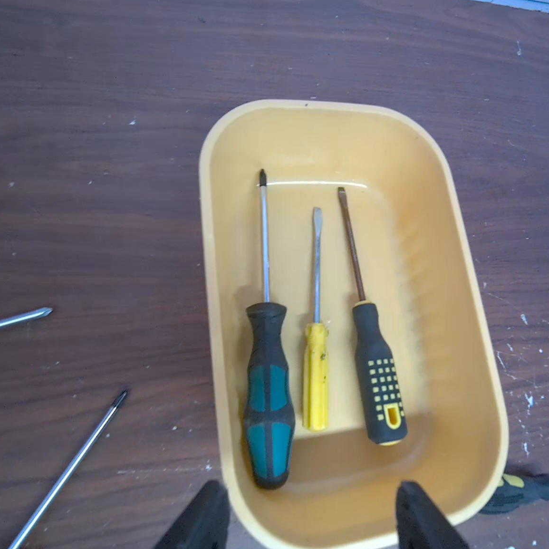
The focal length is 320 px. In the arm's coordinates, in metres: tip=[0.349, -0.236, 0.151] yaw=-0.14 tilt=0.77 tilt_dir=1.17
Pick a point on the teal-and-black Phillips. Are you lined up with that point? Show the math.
Teal-and-black Phillips: pixel (269, 391)
Where the gripper would land if lowered vertically: (266, 443)
Offset right in the picture ≈ 0.000 m
Offset up in the picture ≈ 0.026 m
Picture right, in the arm's axes = (cos(yaw), sin(yaw)) = (cos(-0.14), sin(-0.14)) = (0.990, -0.140)
Picture up, in the arm's axes = (-sin(yaw), cos(yaw)) = (0.140, 0.990)
Move = offset right · picture right + offset up · picture up = 0.000 · (0.990, -0.140) + 0.026 · (0.140, 0.990) = (0.004, 0.026) m
Goal = tip + move = (0.349, -0.236) + (0.004, 0.026) = (0.353, -0.210) m
Distance to move = √(0.004² + 0.026²) = 0.026 m
Lined up (within 0.02 m)? 0.026 ≥ 0.02, so no
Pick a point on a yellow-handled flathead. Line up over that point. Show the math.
Yellow-handled flathead: pixel (317, 376)
Where the gripper would land if lowered vertically: (266, 443)
Offset right in the picture ≈ 0.034 m
Offset up in the picture ≈ 0.036 m
Picture right, in the arm's axes = (cos(yaw), sin(yaw)) = (cos(-0.14), sin(-0.14)) = (0.990, -0.140)
Picture up, in the arm's axes = (-sin(yaw), cos(yaw)) = (0.140, 0.990)
Move = offset right · picture right + offset up · picture up = 0.034 · (0.990, -0.140) + 0.036 · (0.140, 0.990) = (0.039, 0.031) m
Goal = tip + move = (0.349, -0.236) + (0.039, 0.031) = (0.388, -0.205) m
Distance to move = √(0.039² + 0.031²) = 0.050 m
Lined up before the move (within 0.02 m)? 0.050 ≥ 0.02, so no
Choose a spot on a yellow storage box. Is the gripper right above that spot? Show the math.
Yellow storage box: pixel (438, 273)
Where the gripper would land if lowered vertically: (266, 443)
Offset right in the picture ≈ 0.117 m
Offset up in the picture ≈ 0.102 m
Picture right, in the arm's axes = (cos(yaw), sin(yaw)) = (cos(-0.14), sin(-0.14)) = (0.990, -0.140)
Picture up, in the arm's axes = (-sin(yaw), cos(yaw)) = (0.140, 0.990)
Move = offset right · picture right + offset up · picture up = 0.117 · (0.990, -0.140) + 0.102 · (0.140, 0.990) = (0.130, 0.085) m
Goal = tip + move = (0.349, -0.236) + (0.130, 0.085) = (0.479, -0.151) m
Distance to move = √(0.130² + 0.085²) = 0.155 m
Lined up (within 0.02 m)? 0.155 ≥ 0.02, so no
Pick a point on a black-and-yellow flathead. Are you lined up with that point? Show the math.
Black-and-yellow flathead: pixel (379, 376)
Where the gripper would land if lowered vertically: (266, 443)
Offset right in the picture ≈ 0.075 m
Offset up in the picture ≈ 0.037 m
Picture right, in the arm's axes = (cos(yaw), sin(yaw)) = (cos(-0.14), sin(-0.14)) = (0.990, -0.140)
Picture up, in the arm's axes = (-sin(yaw), cos(yaw)) = (0.140, 0.990)
Move = offset right · picture right + offset up · picture up = 0.075 · (0.990, -0.140) + 0.037 · (0.140, 0.990) = (0.079, 0.026) m
Goal = tip + move = (0.349, -0.236) + (0.079, 0.026) = (0.428, -0.210) m
Distance to move = √(0.079² + 0.026²) = 0.083 m
Lined up (within 0.02 m)? 0.083 ≥ 0.02, so no
